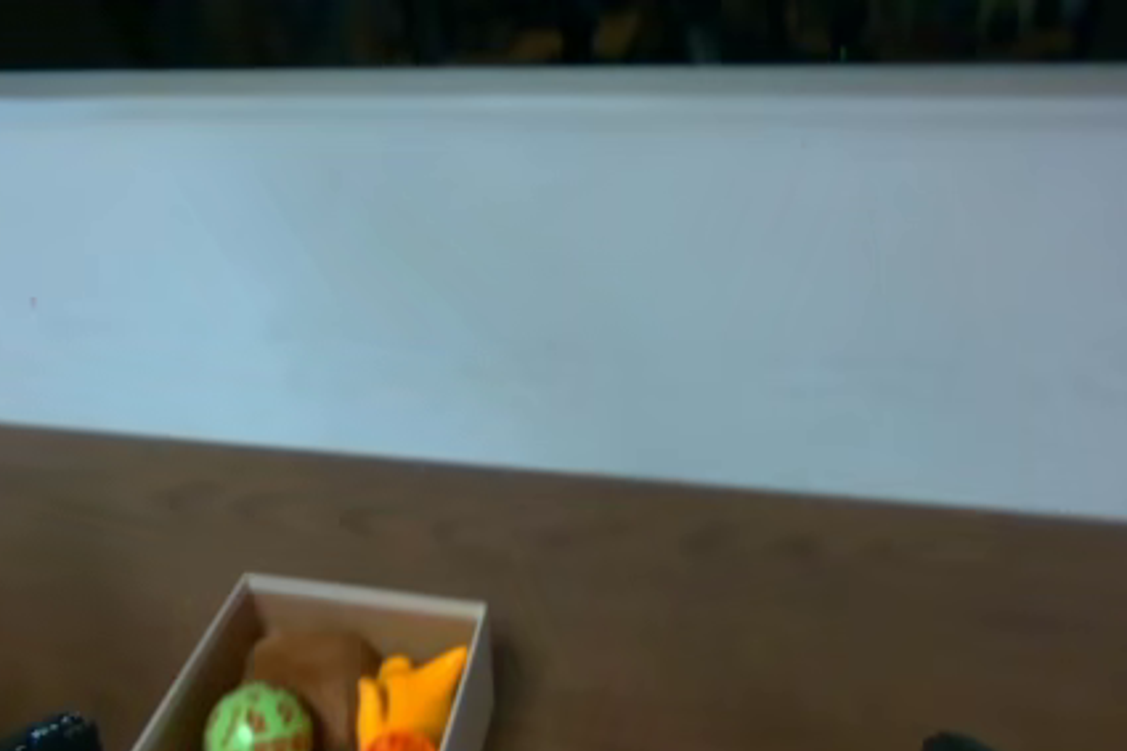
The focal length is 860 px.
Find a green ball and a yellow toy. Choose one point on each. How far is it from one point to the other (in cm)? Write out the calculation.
Green ball: pixel (258, 733), depth ≈ 52.9 cm
Yellow toy: pixel (407, 704), depth ≈ 58.0 cm
Gap across the image ≈ 8.6 cm
Depth gap = 58.0 − 52.9 = 5.1 cm
Total distance = √(gap across the image² + depth gap²) = √(8.6² + 5.1²) = 10.0 cm
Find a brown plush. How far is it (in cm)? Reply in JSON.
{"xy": [311, 662], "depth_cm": 59.1}
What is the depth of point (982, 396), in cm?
74.4
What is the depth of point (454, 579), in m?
0.77
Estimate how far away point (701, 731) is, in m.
0.63
